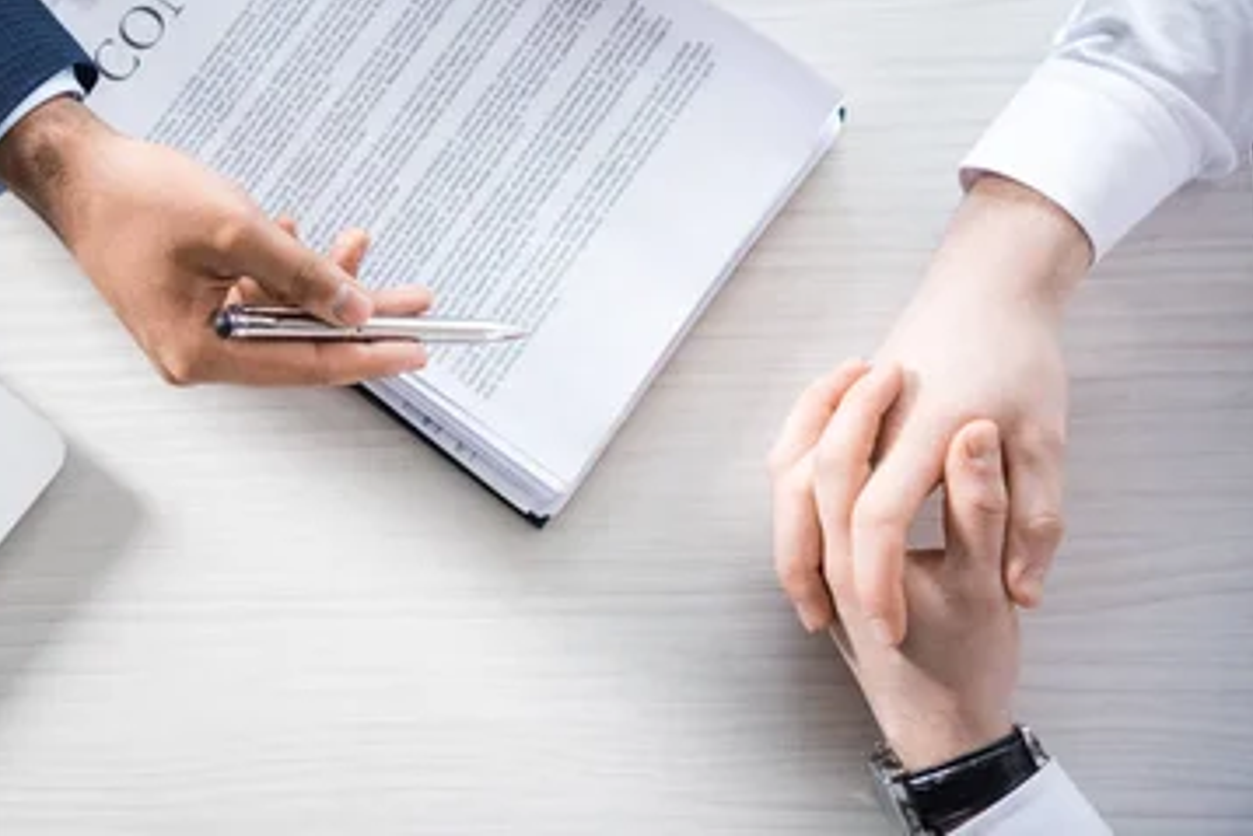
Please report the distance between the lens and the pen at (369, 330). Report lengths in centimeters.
I'd say 108.1 cm.
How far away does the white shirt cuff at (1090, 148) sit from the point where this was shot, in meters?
It's 1.124 m away.
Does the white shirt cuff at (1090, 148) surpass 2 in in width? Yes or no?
yes
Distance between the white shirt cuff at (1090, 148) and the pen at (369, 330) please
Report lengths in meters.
That's roughly 0.299 m.
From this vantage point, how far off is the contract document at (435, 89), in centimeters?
About 115.1 cm.
